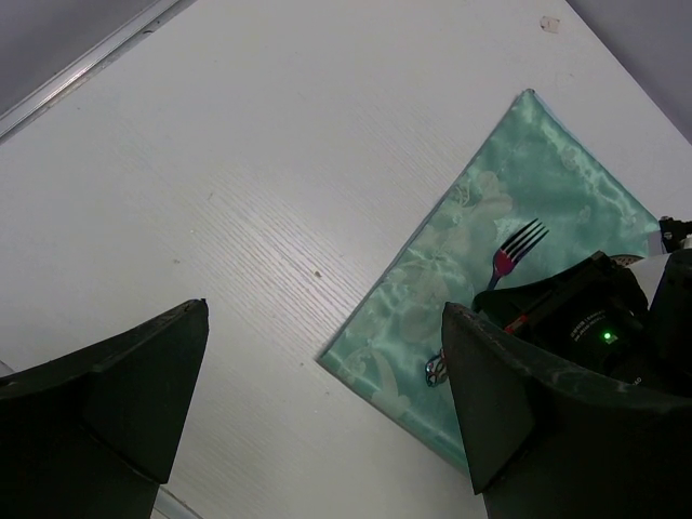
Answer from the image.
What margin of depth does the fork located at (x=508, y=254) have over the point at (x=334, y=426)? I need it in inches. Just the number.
3.1
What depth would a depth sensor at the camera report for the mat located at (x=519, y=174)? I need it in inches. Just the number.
18.3
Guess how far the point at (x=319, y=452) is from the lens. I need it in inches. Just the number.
14.1
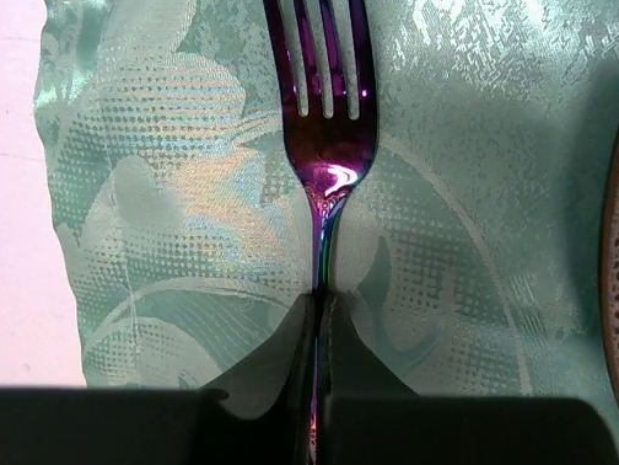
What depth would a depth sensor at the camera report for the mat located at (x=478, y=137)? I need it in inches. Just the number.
4.6
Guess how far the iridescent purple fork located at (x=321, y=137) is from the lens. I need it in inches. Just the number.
5.0
